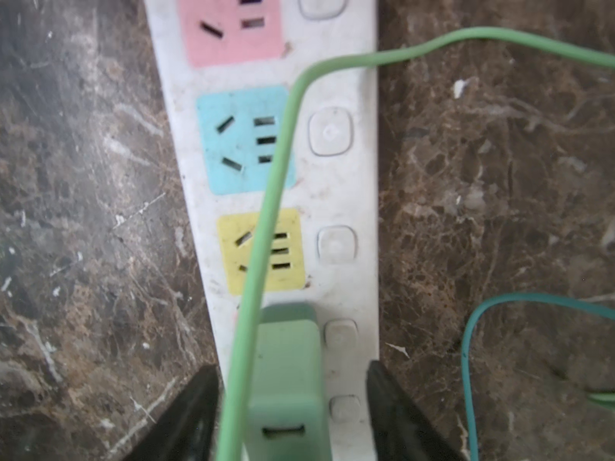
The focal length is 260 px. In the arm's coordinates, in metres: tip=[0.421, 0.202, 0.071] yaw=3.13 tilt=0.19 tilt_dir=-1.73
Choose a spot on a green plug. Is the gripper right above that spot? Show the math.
Green plug: pixel (286, 359)
Spot straight below the gripper: (288, 375)
Offset right in the picture ≈ -0.001 m
Offset up in the picture ≈ 0.012 m
Picture right, in the arm's axes = (cos(yaw), sin(yaw)) = (cos(3.13), sin(3.13)) = (-1.000, 0.012)
Picture up, in the arm's axes = (-sin(yaw), cos(yaw)) = (-0.012, -1.000)
Move = offset right × picture right + offset up × picture up = -0.001 × (-1.000, 0.012) + 0.012 × (-0.012, -1.000) = (0.001, -0.012) m
Goal = tip + move = (0.421, 0.202) + (0.001, -0.012) = (0.422, 0.190) m
Length of the move = √(0.001² + (-0.012)²) = 0.012 m
Lined up (within 0.02 m)? 0.012 < 0.02, so yes
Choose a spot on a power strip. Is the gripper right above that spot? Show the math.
Power strip: pixel (338, 187)
Spot straight below the gripper: (288, 375)
Offset right in the picture ≈ 0.020 m
Offset up in the picture ≈ 0.060 m
Picture right, in the arm's axes = (cos(yaw), sin(yaw)) = (cos(3.13), sin(3.13)) = (-1.000, 0.012)
Picture up, in the arm's axes = (-sin(yaw), cos(yaw)) = (-0.012, -1.000)
Move = offset right × picture right + offset up × picture up = 0.020 × (-1.000, 0.012) + 0.060 × (-0.012, -1.000) = (-0.021, -0.060) m
Goal = tip + move = (0.421, 0.202) + (-0.021, -0.060) = (0.400, 0.142) m
Length of the move = √((-0.021)² + (-0.060)²) = 0.064 m
Lined up (within 0.02 m)? 0.064 ≥ 0.02, so no
